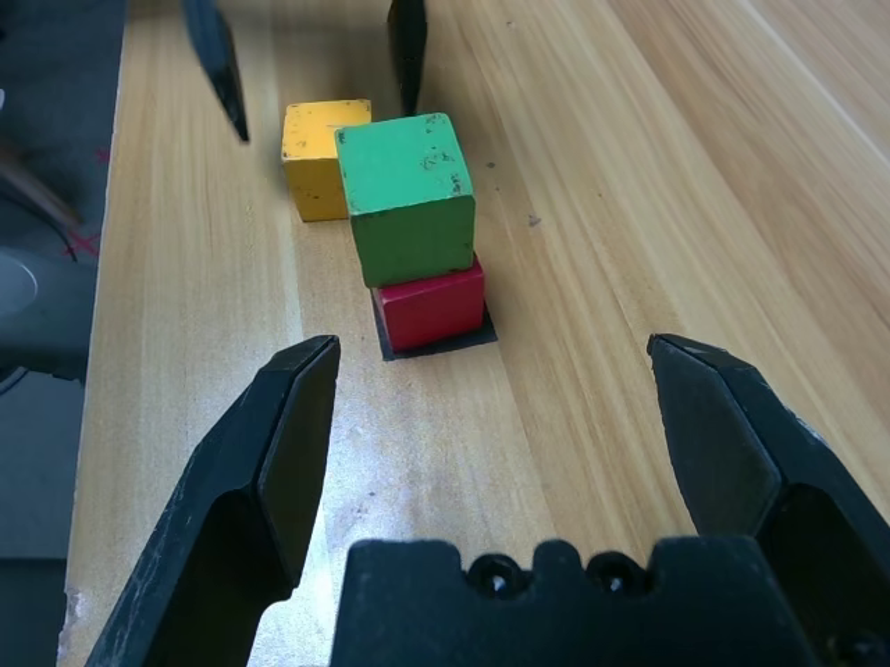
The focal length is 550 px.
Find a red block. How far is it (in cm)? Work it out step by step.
Pixel: (431, 305)
Opposite edges: (385, 323), (484, 291)
Apparent span = √((484 - 385)² + (323 - 291)²) = 104 px
True span ≈ 3.9 cm
Distance from the camera = focal length · true span / apparent span = 550 · 3.9 / 104 = 20.6 cm
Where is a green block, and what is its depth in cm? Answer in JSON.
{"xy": [406, 195], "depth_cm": 16.7}
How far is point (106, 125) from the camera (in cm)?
146.1
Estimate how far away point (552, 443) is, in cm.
20.7
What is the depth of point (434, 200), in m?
0.167
